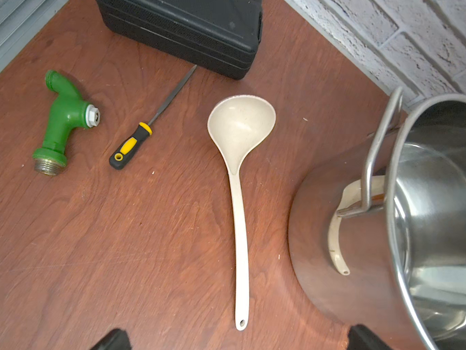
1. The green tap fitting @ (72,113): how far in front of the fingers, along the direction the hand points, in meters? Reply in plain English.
Looking down the gripper's axis, the fingertips are behind the green tap fitting @ (72,113) by 0.199 m.
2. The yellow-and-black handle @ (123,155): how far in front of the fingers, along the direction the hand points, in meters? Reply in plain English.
Looking down the gripper's axis, the fingertips are behind the yellow-and-black handle @ (123,155) by 0.198 m.
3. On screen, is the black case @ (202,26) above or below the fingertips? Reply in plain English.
In the picture, the black case @ (202,26) is above the fingertips.
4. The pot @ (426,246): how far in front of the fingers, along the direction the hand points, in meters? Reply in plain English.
Looking down the gripper's axis, the fingertips are behind the pot @ (426,246) by 0.237 m.
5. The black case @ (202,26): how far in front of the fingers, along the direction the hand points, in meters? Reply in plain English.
Looking down the gripper's axis, the fingertips are behind the black case @ (202,26) by 0.262 m.
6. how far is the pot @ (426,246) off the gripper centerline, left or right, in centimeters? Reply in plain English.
Seen from the wrist camera, the pot @ (426,246) is offset from the fingertips by 29.9 cm to the right.
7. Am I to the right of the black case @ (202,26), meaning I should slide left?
Yes.
